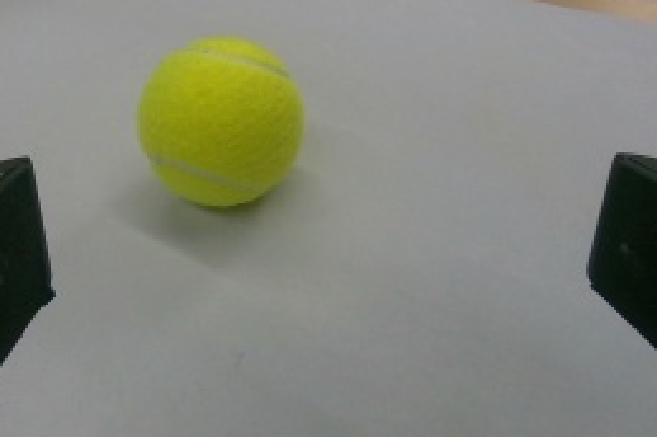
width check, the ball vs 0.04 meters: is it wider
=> Yes.
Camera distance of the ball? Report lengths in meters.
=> Roughly 0.196 meters.
